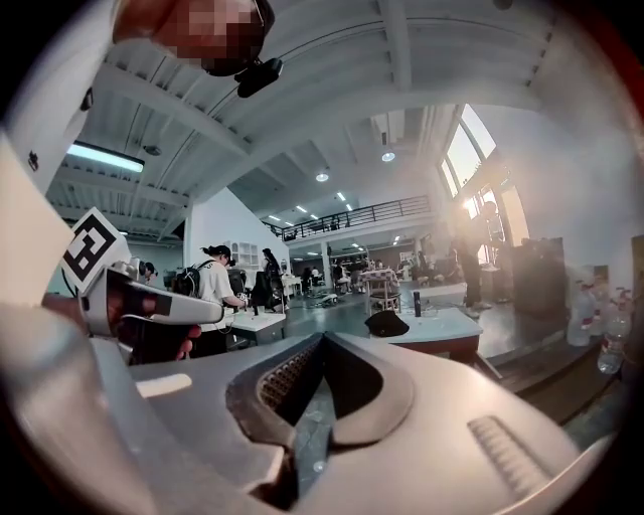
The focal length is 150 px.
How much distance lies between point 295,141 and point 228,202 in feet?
10.674

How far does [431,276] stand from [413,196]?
11.925 ft

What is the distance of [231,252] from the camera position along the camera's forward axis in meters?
3.584

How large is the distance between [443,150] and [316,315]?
21.804ft

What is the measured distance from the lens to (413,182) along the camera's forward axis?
590.1 centimetres

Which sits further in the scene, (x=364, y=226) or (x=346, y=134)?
(x=364, y=226)

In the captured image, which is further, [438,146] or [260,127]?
[438,146]

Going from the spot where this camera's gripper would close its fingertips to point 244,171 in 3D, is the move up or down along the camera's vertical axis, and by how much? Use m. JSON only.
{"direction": "up", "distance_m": 1.252}

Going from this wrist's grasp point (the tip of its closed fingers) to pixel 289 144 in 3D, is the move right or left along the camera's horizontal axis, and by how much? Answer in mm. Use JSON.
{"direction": "left", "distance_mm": 366}

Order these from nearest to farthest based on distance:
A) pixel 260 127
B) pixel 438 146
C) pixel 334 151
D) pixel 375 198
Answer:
pixel 260 127, pixel 438 146, pixel 334 151, pixel 375 198

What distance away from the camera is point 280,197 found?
26.097 ft

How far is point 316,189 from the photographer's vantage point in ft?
24.027

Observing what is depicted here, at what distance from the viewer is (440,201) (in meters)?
4.811

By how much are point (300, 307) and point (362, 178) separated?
6314 mm

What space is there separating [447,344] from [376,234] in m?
6.588

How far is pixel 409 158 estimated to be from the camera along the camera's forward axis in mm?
5574

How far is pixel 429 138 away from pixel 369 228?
416.1cm

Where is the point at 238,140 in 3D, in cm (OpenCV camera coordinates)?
(-100.6, -143.0, 143.7)

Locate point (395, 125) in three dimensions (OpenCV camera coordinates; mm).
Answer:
(2370, -4232, 3632)

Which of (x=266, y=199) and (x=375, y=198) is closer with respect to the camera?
(x=375, y=198)

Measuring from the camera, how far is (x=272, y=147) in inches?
59.12

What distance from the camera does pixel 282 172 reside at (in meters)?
6.423

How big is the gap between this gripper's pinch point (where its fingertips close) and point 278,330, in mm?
1401

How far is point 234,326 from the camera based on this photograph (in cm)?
116.9

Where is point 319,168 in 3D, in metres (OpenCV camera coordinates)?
(-0.103, -4.214, 6.554)

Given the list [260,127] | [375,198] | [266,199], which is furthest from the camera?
[266,199]

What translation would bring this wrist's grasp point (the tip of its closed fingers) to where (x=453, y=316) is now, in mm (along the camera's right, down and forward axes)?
(865, 330, 661)
